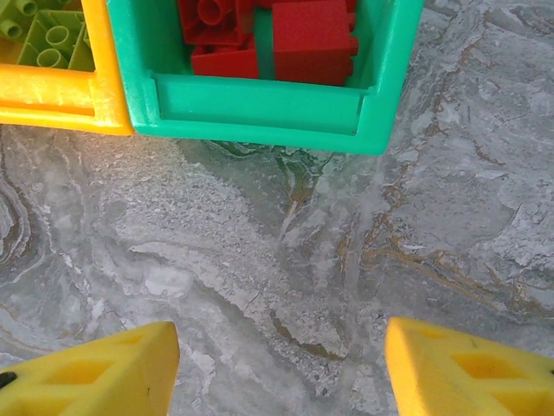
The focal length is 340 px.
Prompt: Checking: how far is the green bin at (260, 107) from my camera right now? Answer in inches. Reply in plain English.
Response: Somewhere near 5.9in.

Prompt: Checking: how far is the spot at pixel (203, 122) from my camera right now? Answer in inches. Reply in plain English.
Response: Somewhere near 6.1in.

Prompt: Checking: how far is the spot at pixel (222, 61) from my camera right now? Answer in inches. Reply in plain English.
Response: Somewhere near 6.6in.

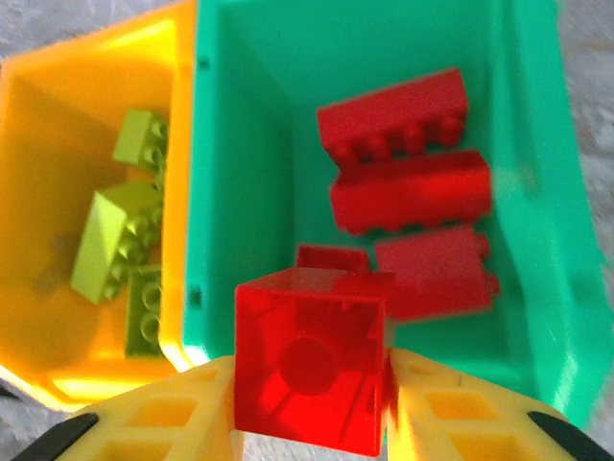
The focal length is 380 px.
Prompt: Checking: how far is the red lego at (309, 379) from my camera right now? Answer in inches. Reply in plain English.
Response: Somewhere near 3.0in.

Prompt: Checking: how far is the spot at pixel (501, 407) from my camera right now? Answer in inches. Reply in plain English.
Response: Somewhere near 2.5in.

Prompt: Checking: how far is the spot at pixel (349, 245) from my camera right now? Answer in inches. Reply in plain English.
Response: Somewhere near 7.4in.

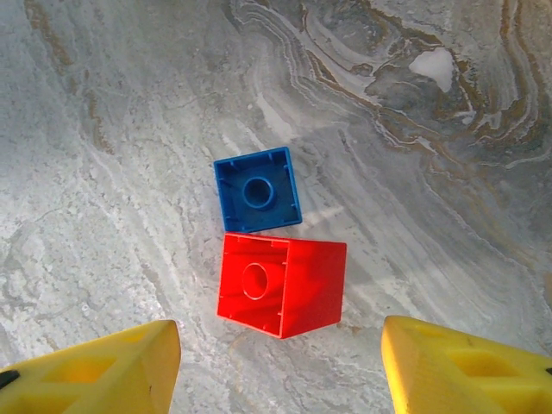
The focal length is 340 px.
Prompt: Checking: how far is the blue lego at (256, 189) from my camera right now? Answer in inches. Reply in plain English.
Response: Somewhere near 5.7in.

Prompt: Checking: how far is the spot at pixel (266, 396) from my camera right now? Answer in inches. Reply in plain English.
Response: Somewhere near 6.0in.

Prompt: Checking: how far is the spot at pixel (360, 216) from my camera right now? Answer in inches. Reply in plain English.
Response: Somewhere near 6.1in.

